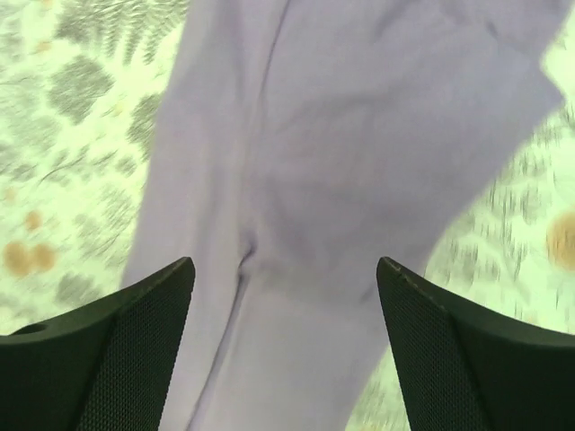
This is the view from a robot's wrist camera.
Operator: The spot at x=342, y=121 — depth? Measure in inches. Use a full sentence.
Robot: In this image, the depth of the spot at x=342, y=121 is roughly 9.6 in.
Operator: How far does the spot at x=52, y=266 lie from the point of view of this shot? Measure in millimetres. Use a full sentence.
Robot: The spot at x=52, y=266 is at a depth of 355 mm.
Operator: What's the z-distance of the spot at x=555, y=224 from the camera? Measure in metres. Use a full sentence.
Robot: The camera is separated from the spot at x=555, y=224 by 0.214 m.
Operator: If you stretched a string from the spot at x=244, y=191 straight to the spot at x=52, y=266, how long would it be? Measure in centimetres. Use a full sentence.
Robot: Taking depth into account, the spot at x=244, y=191 and the spot at x=52, y=266 are 23.1 cm apart.
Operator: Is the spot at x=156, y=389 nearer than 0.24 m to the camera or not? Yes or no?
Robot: yes
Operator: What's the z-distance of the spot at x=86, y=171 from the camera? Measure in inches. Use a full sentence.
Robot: The spot at x=86, y=171 has a depth from the camera of 12.6 in.
